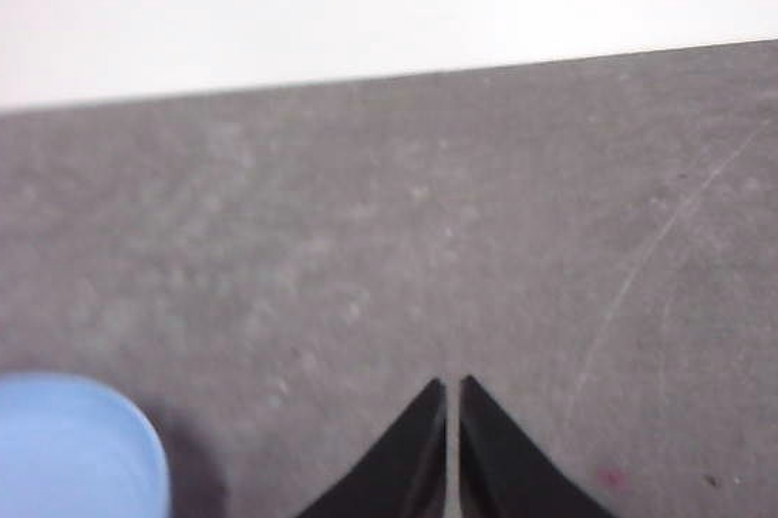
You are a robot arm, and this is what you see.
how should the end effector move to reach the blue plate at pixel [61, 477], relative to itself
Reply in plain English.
Approximately 6.7 inches to the left, 4.9 inches down and 4.8 inches forward.
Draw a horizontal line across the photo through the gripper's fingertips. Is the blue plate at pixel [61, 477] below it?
Yes.
